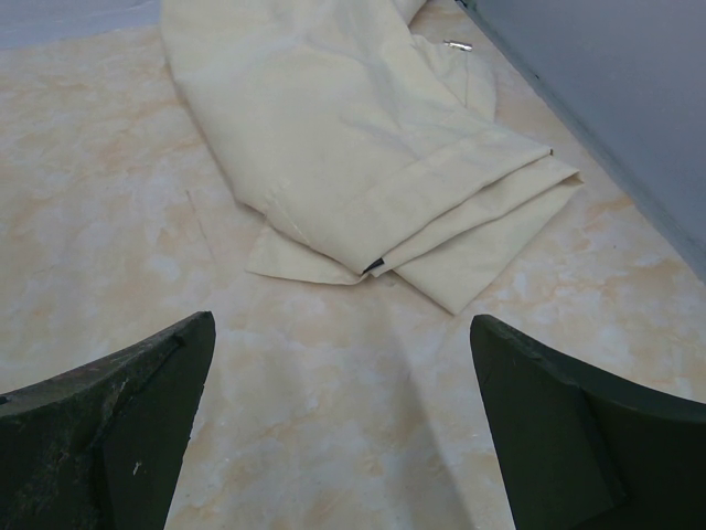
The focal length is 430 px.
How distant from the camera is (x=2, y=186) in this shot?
0.29 meters

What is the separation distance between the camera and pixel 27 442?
0.218ft

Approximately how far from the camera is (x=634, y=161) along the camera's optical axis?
0.33 metres

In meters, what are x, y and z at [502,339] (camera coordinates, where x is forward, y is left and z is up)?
(0.119, -0.041, -0.019)

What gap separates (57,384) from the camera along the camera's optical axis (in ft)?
0.28

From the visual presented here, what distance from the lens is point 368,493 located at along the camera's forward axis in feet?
0.62

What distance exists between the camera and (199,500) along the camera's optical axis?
18.7cm

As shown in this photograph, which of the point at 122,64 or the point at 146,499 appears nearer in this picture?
the point at 146,499

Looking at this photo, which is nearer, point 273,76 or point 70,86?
point 273,76

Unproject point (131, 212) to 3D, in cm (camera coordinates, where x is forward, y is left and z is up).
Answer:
(27.9, 14.4, 3.7)

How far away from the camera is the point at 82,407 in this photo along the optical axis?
0.08m

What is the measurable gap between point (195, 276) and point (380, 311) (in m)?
0.11

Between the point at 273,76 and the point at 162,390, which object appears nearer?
the point at 162,390

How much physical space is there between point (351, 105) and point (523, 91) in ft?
0.51

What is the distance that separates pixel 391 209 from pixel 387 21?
185 millimetres

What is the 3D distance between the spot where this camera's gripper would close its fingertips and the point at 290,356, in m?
0.08

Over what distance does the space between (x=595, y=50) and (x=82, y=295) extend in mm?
407

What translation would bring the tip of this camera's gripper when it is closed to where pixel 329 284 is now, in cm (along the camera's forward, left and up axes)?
(9.7, 1.0, 1.1)

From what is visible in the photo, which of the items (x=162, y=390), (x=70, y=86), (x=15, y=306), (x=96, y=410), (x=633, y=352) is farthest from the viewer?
(x=70, y=86)

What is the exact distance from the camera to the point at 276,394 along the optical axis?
8.35 inches

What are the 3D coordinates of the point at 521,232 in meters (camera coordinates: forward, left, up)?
(0.238, -0.093, 0.020)

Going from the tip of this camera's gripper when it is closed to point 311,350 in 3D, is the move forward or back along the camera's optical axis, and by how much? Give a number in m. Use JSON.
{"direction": "forward", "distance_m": 0.075}

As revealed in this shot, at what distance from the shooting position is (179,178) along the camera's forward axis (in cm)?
29.5

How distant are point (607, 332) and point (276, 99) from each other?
236 mm

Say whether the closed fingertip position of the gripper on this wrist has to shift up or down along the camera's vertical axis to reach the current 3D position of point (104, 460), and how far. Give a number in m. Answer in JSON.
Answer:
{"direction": "down", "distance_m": 0.019}

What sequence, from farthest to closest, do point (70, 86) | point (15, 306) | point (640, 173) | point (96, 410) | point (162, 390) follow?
point (70, 86)
point (640, 173)
point (15, 306)
point (162, 390)
point (96, 410)

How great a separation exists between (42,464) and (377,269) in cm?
17.2
